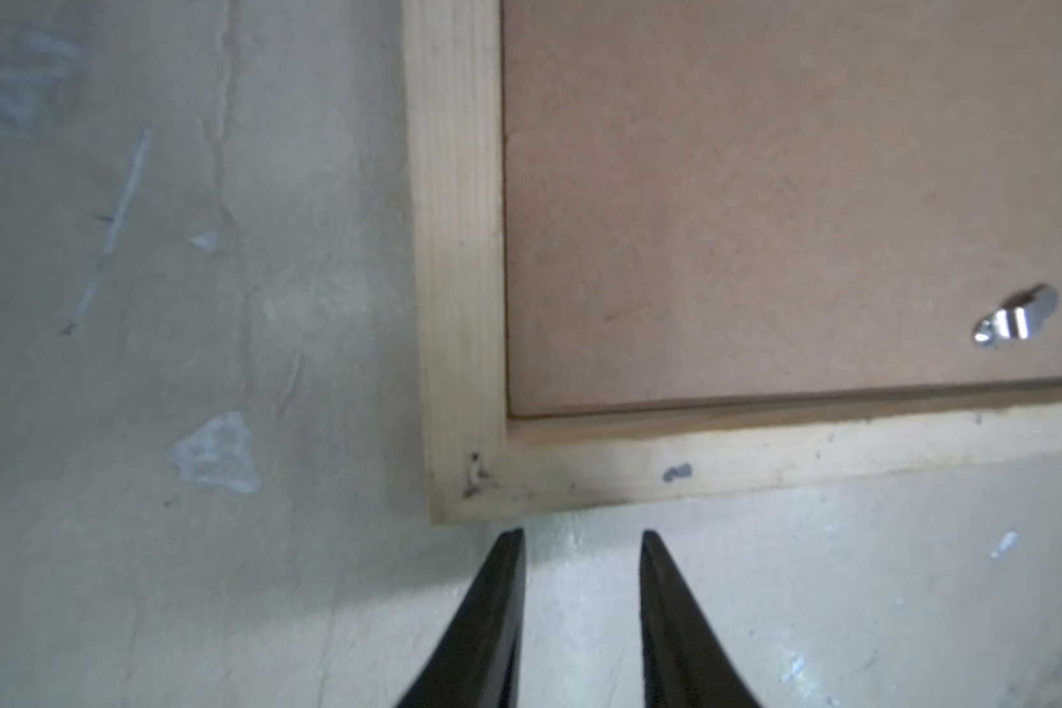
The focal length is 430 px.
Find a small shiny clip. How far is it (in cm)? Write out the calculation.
Position in the image: (1016, 325)
Edges: (981, 347), (1056, 290)
Size in pixels = √((1056 - 981)² + (347 - 290)²) = 94 px
Actual size ≈ 2.7 cm
Depth = focal length × actual size / size in pixels = 430 × 2.7 / 94 = 12.4 cm
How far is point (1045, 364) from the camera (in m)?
0.125
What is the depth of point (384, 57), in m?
0.082
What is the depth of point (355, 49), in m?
0.081
